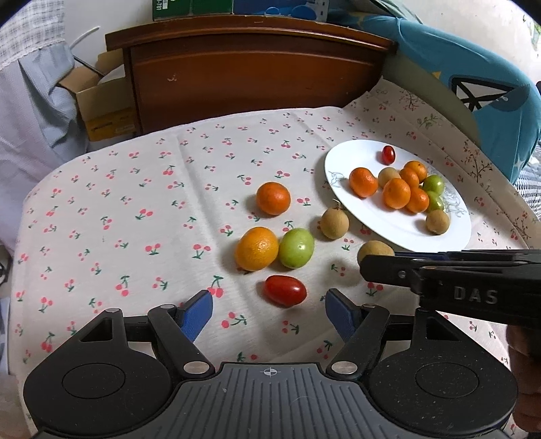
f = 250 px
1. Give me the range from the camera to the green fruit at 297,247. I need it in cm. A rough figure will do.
19 cm or so.
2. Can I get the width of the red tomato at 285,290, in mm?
Best guess: 23 mm.
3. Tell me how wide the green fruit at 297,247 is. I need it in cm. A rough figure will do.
Best guess: 3 cm.
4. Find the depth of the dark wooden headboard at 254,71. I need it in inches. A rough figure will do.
Approximately 14 in.
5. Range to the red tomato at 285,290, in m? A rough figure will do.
0.17 m or so.
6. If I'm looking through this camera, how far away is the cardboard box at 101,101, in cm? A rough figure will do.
38 cm from the camera.
